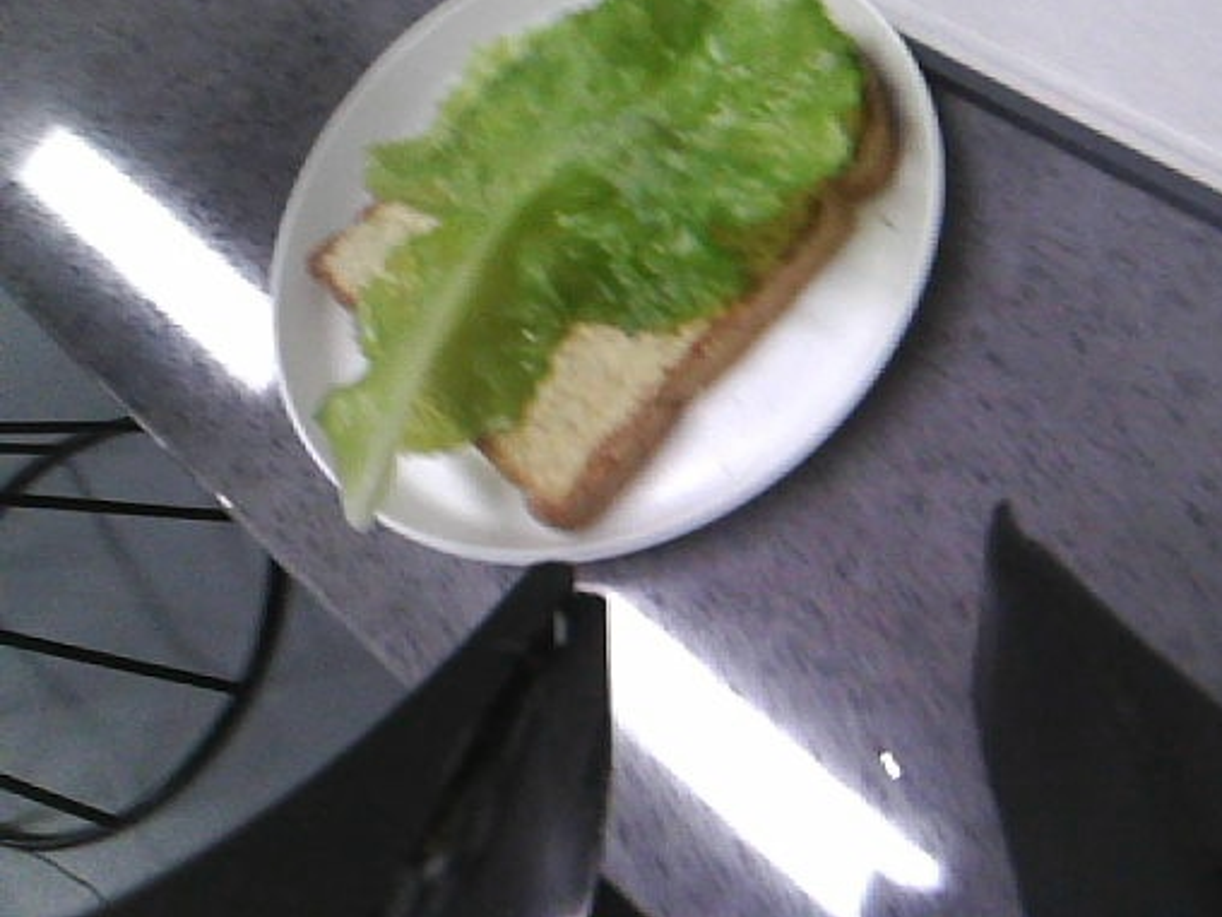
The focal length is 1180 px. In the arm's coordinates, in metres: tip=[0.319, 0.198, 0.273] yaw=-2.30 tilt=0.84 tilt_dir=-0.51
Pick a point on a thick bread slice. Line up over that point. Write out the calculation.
Thick bread slice: at (617, 388)
Going straight down, the gripper lands at: (971, 776)
Error right in the image ≈ -0.073 m
Error up in the image ≈ 0.086 m
Image right, in the arm's axes = (cos(yaw), sin(yaw)) = (cos(-2.30), sin(-2.30)) = (-0.666, -0.746)
Image up, in the arm's axes = (-sin(yaw), cos(yaw)) = (0.746, -0.666)
Move = error right * image right + error up * image up = -0.073 * (-0.666, -0.746) + 0.086 * (0.746, -0.666) = (0.113, -0.003) m
Goal = tip + move = (0.319, 0.198) + (0.113, -0.003) = (0.432, 0.195) m
Distance to move = sqrt(0.113^2 + (-0.003)^2) = 0.113 m
Already lined up (within 0.02 m)? 0.113 >= 0.02, so no
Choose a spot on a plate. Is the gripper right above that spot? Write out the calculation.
Plate: at (814, 364)
Going straight down, the gripper lands at: (971, 776)
Error right in the image ≈ -0.028 m
Error up in the image ≈ 0.093 m
Image right, in the arm's axes = (cos(yaw), sin(yaw)) = (cos(-2.30), sin(-2.30)) = (-0.666, -0.746)
Image up, in the arm's axes = (-sin(yaw), cos(yaw)) = (0.746, -0.666)
Move = error right * image right + error up * image up = -0.028 * (-0.666, -0.746) + 0.093 * (0.746, -0.666) = (0.088, -0.041) m
Goal = tip + move = (0.319, 0.198) + (0.088, -0.041) = (0.407, 0.157) m
Distance to move = sqrt(0.088^2 + (-0.041)^2) = 0.097 m
Lined up (within 0.02 m)? 0.097 >= 0.02, so no
